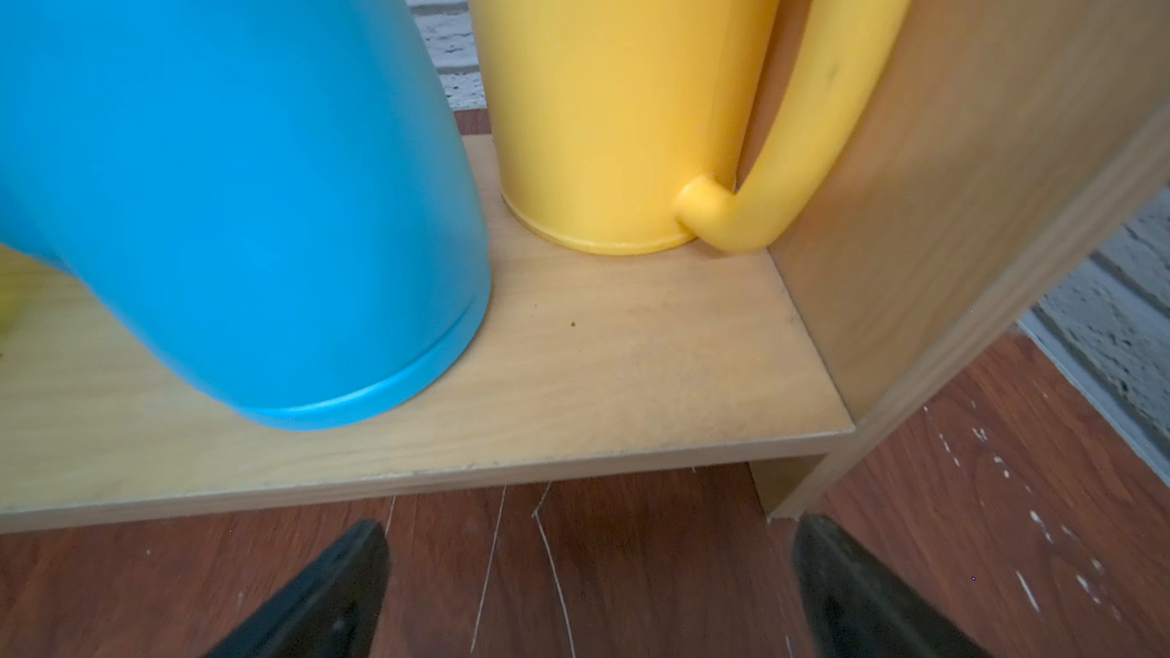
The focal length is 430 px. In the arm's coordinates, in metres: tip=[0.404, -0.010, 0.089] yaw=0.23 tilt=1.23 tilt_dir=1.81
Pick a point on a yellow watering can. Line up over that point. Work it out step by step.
Yellow watering can: pixel (613, 85)
Going straight down, the gripper lands at: (602, 622)
Offset right in the image: about 0.005 m
Offset up in the image: about 0.088 m
Image right, in the arm's axes = (cos(yaw), sin(yaw)) = (cos(0.23), sin(0.23)) = (0.974, 0.228)
Image up, in the arm's axes = (-sin(yaw), cos(yaw)) = (-0.228, 0.974)
Move = offset right * image right + offset up * image up = 0.005 * (0.974, 0.228) + 0.088 * (-0.228, 0.974) = (-0.015, 0.087) m
Target = tip + move = (0.404, -0.010) + (-0.015, 0.087) = (0.389, 0.077) m
Distance to move = sqrt((-0.015)^2 + 0.087^2) = 0.088 m
Lined up before the move (within 0.02 m)? 0.088 >= 0.02, so no
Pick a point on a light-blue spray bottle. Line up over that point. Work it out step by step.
Light-blue spray bottle: pixel (267, 185)
Going straight down, the gripper lands at: (602, 622)
Offset right in the image: about -0.057 m
Offset up in the image: about 0.037 m
Image right, in the arm's axes = (cos(yaw), sin(yaw)) = (cos(0.23), sin(0.23)) = (0.974, 0.228)
Image up, in the arm's axes = (-sin(yaw), cos(yaw)) = (-0.228, 0.974)
Move = offset right * image right + offset up * image up = -0.057 * (0.974, 0.228) + 0.037 * (-0.228, 0.974) = (-0.064, 0.023) m
Target = tip + move = (0.404, -0.010) + (-0.064, 0.023) = (0.340, 0.013) m
Distance to move = sqrt((-0.064)^2 + 0.023^2) = 0.068 m
Lined up before the move (within 0.02 m)? 0.068 >= 0.02, so no
